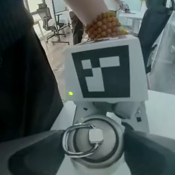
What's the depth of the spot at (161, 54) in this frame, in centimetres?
100.6 centimetres
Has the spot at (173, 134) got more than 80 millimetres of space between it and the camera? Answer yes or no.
yes
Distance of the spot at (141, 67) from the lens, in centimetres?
7.8 centimetres
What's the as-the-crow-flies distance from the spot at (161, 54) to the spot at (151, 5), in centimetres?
76.4 centimetres
